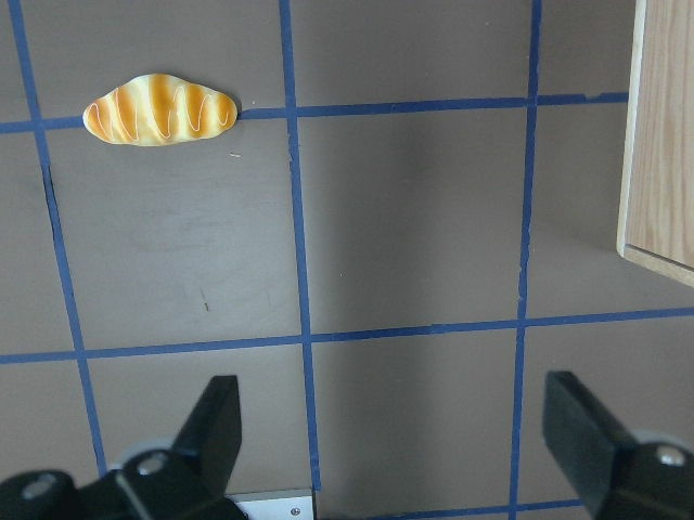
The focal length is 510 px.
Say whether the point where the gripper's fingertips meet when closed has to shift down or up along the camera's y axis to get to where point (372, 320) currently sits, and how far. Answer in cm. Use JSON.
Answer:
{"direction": "down", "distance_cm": 2.8}

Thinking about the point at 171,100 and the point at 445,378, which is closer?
the point at 171,100

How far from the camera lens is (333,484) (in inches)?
23.63

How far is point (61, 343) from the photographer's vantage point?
53.3 cm

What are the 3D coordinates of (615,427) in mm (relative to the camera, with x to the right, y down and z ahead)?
(57, 37, 112)

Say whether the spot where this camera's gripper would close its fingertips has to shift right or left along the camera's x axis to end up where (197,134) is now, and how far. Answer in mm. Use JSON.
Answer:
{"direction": "left", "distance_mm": 156}

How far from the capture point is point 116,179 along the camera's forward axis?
493 millimetres

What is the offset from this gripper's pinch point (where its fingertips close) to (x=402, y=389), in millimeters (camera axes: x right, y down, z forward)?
(42, 110, 414)

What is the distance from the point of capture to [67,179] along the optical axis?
0.490 metres

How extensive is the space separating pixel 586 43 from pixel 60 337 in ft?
1.999

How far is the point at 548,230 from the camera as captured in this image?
0.537m

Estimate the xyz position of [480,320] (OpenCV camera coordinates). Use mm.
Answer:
(137, 68, 558)

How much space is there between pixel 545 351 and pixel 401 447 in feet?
0.656

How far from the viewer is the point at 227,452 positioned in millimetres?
127

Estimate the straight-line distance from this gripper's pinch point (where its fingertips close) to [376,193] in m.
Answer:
0.370

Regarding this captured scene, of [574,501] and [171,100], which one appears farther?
[574,501]

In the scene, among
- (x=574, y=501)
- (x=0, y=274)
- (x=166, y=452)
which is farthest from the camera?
(x=574, y=501)

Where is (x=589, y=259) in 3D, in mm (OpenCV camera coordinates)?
(252, 1, 548)

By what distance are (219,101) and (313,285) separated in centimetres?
20.3

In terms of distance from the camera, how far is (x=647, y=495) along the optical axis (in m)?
0.086

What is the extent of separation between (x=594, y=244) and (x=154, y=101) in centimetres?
46.1

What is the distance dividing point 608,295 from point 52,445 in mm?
640

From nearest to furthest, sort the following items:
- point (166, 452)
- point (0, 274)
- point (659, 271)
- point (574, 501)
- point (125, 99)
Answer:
1. point (166, 452)
2. point (125, 99)
3. point (659, 271)
4. point (0, 274)
5. point (574, 501)

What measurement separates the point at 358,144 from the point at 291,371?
0.255 meters

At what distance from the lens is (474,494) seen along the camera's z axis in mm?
617

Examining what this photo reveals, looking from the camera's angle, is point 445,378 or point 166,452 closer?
point 166,452

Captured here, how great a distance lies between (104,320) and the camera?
1.737ft
